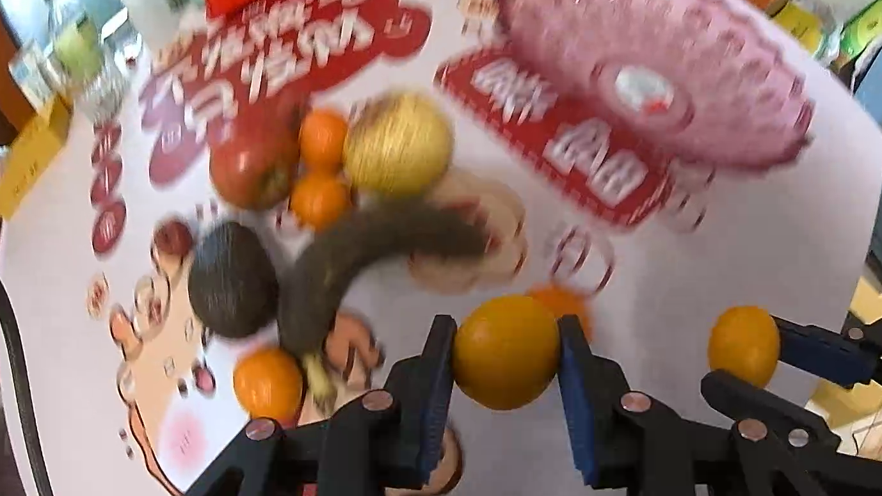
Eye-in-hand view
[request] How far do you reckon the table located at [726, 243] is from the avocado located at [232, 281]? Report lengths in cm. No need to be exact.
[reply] 32
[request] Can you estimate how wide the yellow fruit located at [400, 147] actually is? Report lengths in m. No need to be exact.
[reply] 0.07
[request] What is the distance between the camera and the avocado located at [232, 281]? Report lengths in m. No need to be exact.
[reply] 0.17
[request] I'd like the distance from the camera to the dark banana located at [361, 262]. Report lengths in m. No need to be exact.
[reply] 0.21
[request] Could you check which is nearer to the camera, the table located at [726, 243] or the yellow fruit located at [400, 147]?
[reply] yellow fruit
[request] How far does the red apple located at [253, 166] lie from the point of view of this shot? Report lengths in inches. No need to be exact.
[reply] 8
